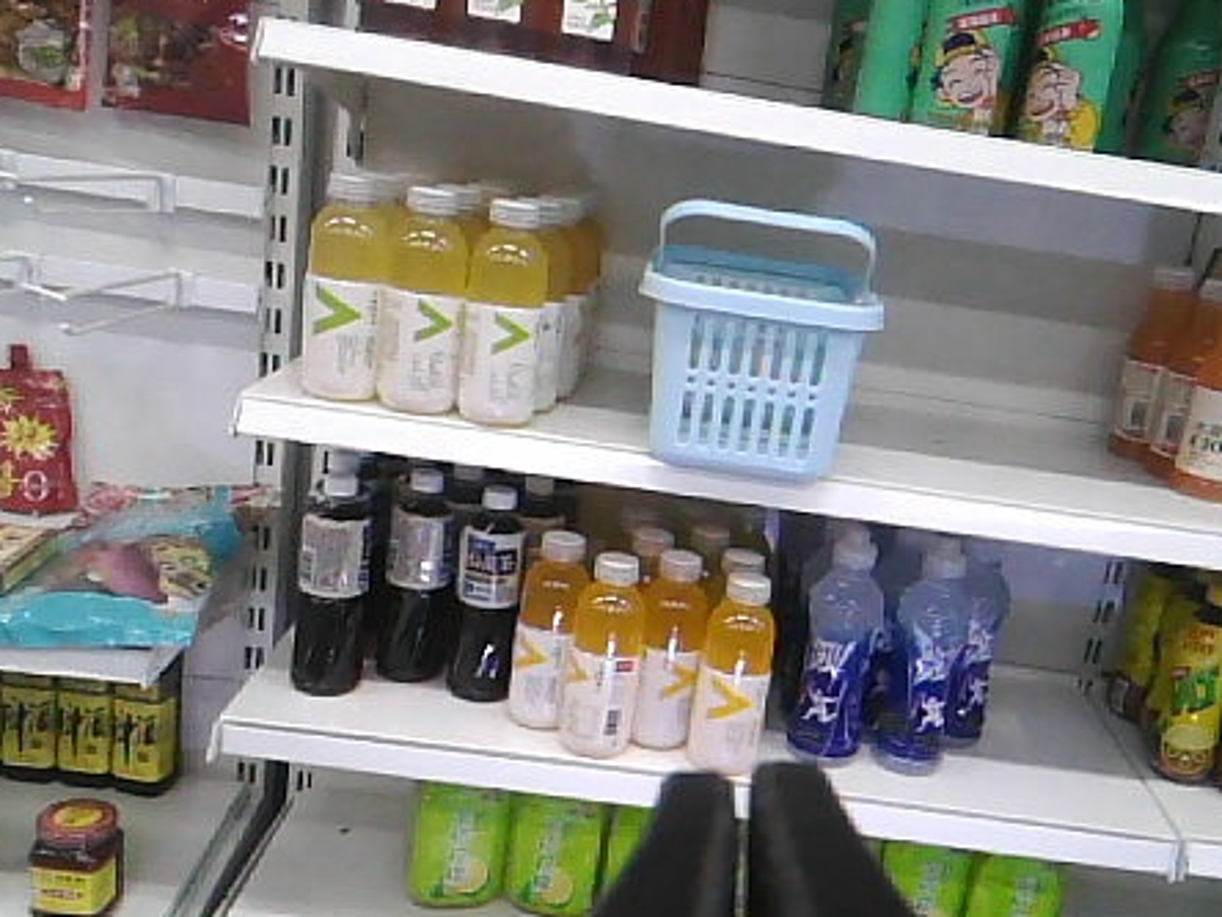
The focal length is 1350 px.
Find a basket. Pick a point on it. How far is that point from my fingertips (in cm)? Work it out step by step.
Where the fingertips would meet: at (738, 861), depth ≈ 12.0 cm
Basket: at (752, 342), depth ≈ 95.9 cm
Ahead = object depth - fingertip depth = 95.9 - 12.0 = 83.9 cm
Right of the fingertips ≈ 1.2 cm
Down from the fingertips ≈ -15.8 cm
Distance = √(ahead² + right² + down²) = √(83.9² + 1.2² + (-15.8)²) = 85.4 cm
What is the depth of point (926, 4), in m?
1.099
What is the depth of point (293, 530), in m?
1.237
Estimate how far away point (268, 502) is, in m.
1.252
